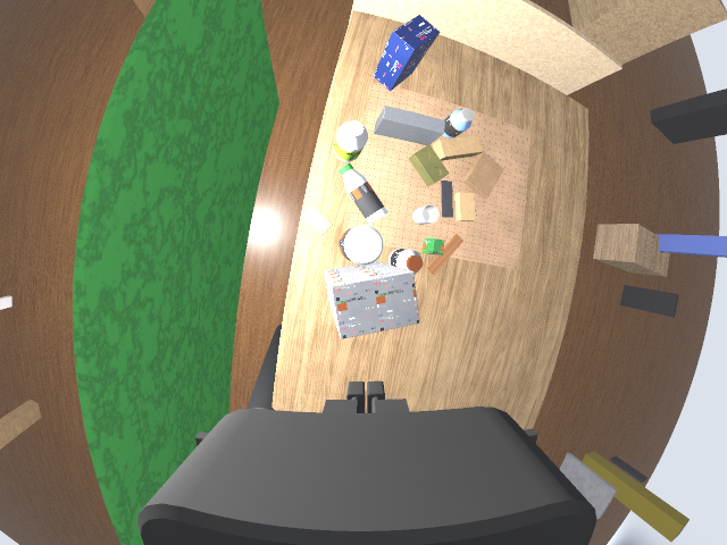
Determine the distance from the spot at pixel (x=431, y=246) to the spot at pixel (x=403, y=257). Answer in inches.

3.1

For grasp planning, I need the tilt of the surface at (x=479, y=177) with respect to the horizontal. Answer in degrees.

0

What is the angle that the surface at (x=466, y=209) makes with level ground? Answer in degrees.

1

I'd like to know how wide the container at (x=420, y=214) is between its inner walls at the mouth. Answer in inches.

1.4

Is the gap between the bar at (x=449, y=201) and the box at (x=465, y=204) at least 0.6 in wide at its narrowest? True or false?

false

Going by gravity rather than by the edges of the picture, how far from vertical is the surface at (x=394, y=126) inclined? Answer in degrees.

1

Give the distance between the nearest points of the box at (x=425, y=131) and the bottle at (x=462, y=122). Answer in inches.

1.2

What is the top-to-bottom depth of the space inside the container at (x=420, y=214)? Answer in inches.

2.2

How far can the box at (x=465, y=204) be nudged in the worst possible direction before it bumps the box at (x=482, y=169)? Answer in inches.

0.5

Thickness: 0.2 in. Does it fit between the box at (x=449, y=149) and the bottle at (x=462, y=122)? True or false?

true

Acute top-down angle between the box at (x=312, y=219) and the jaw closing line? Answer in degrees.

44

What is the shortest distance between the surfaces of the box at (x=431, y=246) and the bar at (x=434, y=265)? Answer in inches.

0.5

